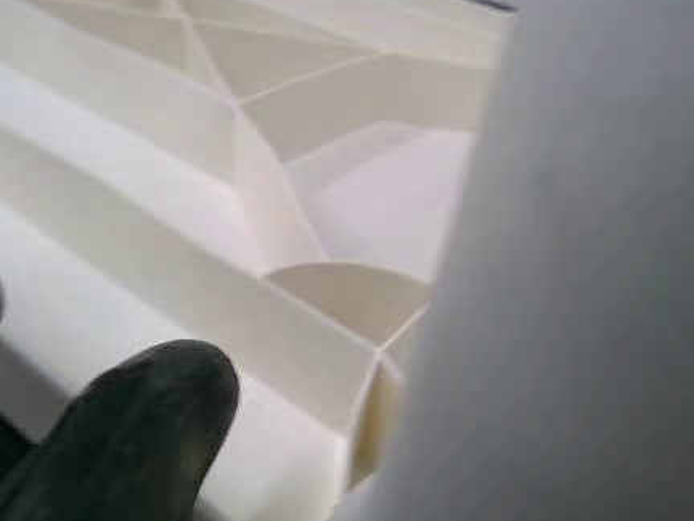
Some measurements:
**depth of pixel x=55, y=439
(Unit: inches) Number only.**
2.7

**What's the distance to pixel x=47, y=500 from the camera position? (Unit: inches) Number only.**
2.3

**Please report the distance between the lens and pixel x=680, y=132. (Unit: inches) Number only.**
2.3

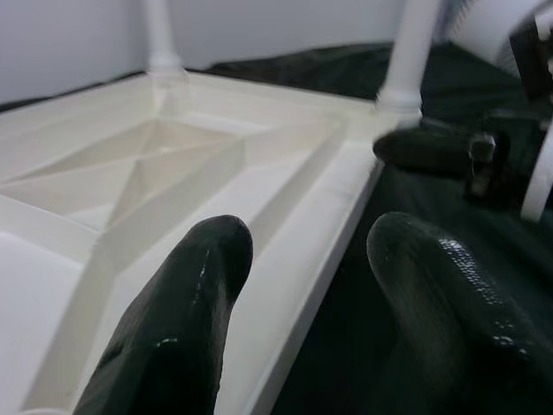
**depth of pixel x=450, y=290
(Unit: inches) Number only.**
2.5

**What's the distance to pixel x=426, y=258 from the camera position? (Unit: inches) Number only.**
2.8

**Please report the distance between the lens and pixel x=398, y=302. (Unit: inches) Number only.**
3.3

